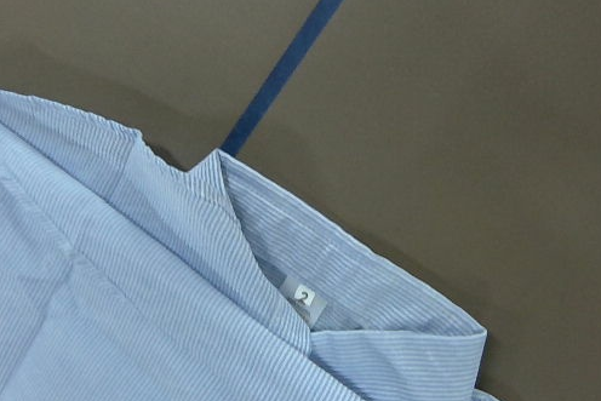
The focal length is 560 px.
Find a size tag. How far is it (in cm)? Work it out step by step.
Pixel: (308, 304)
Edge pixels: (285, 281), (319, 315)
Size in pixels = sqrt((319 - 285)**2 + (315 - 281)**2) = 48 px
Actual size ~ 2.5 cm
Depth = focal length * actual size / size in pixels = 560 * 2.5 / 48 = 29.2 cm
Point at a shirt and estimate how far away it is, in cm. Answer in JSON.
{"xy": [141, 310], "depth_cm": 31.7}
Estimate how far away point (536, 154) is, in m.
0.26
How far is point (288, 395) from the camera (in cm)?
28.7
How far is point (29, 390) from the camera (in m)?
0.35
